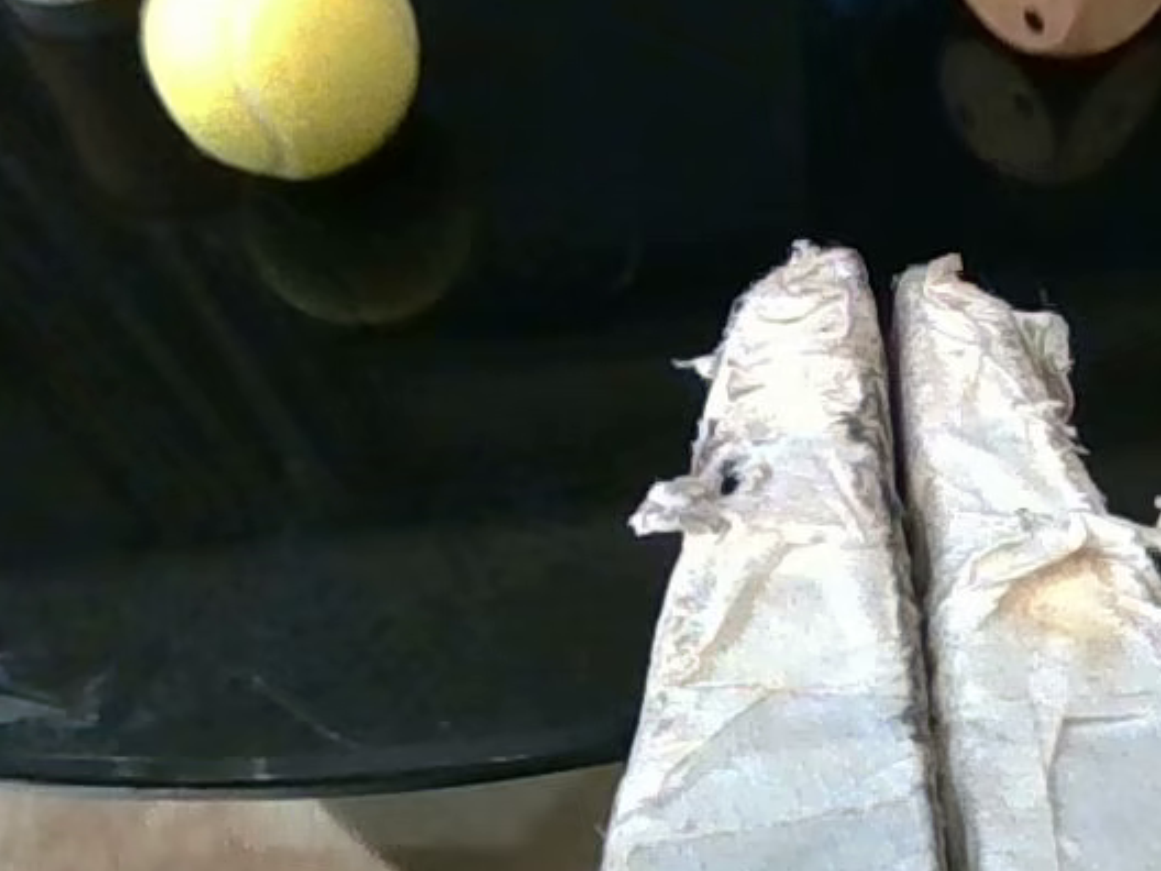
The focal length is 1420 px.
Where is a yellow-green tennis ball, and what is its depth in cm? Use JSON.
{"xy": [278, 31], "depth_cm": 33.1}
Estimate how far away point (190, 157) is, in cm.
38.2
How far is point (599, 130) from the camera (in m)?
0.38
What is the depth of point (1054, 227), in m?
0.35
